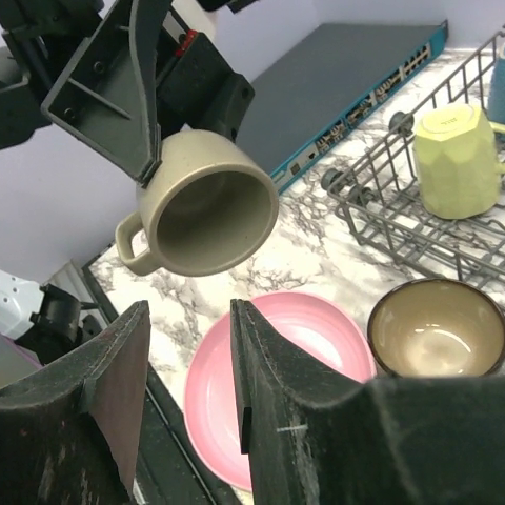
- Which side of the image would the pink plate at (x=308, y=320) move toward on its way to the brown bowl at (x=432, y=326), the left or the right?
A) right
B) left
- A) right
- Down or up in the picture: which way must the pink plate at (x=308, y=320) go to end up at the yellow mug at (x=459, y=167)?
A) up
B) down
- A) up
- quick one: does the yellow mug move right or left to get to the pink plate at (x=308, y=320)?
A) right
B) left
- B) left
- If the robot picked up the yellow mug and carried it over to the brown bowl at (x=432, y=326), would it move up or down in the image?
A) down
B) up
- A) down
